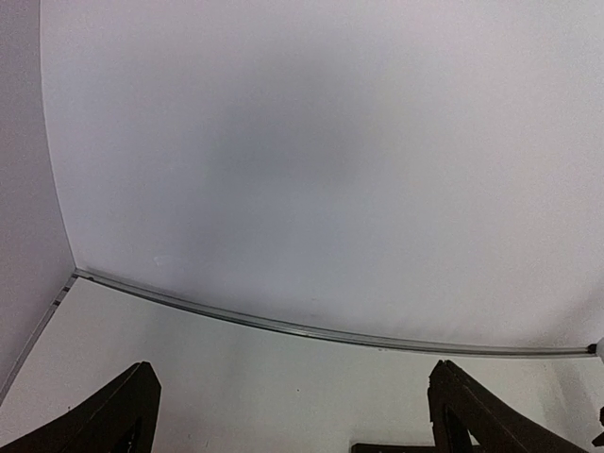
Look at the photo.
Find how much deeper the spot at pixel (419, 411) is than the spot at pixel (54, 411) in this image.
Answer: 0.107 m
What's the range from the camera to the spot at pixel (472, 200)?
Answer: 0.332 m
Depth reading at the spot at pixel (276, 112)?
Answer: 0.295 m
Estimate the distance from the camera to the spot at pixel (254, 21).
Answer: 0.245 m
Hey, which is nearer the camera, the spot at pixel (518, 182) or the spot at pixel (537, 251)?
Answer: the spot at pixel (518, 182)
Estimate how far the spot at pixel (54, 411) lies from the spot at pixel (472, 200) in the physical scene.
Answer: 0.548 m
